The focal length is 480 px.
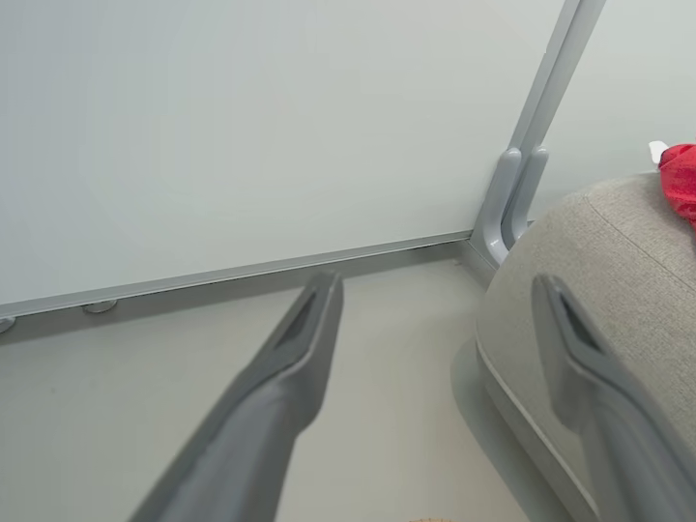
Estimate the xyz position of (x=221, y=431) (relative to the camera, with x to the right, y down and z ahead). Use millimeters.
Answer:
(-17, 24, 69)

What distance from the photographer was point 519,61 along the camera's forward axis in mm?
610

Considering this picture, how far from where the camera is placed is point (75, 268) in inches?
21.84

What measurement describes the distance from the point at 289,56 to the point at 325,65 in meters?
0.04

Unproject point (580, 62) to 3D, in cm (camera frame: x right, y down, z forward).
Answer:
(34.9, -30.2, 65.6)

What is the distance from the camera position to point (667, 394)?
33.1 cm

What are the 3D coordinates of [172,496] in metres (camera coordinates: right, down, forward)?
(-0.022, 0.029, 0.062)

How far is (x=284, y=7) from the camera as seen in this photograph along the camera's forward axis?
458mm

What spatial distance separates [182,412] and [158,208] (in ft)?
0.76

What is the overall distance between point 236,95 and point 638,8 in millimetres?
591

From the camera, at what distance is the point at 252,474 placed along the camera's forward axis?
67 mm

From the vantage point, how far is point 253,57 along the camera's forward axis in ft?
1.57

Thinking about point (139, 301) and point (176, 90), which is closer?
point (176, 90)

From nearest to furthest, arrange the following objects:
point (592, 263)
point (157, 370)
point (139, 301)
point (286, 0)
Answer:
point (592, 263) < point (286, 0) < point (157, 370) < point (139, 301)

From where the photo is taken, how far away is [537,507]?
0.52 metres

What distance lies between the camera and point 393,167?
641 mm

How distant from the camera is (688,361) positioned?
1.055ft

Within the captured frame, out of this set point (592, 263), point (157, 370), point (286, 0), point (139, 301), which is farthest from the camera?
point (139, 301)

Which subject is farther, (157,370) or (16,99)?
(157,370)

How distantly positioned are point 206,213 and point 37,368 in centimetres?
26.0

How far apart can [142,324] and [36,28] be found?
0.36 meters

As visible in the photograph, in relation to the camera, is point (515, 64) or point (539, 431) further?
point (515, 64)

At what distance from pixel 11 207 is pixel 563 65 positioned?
2.271 ft
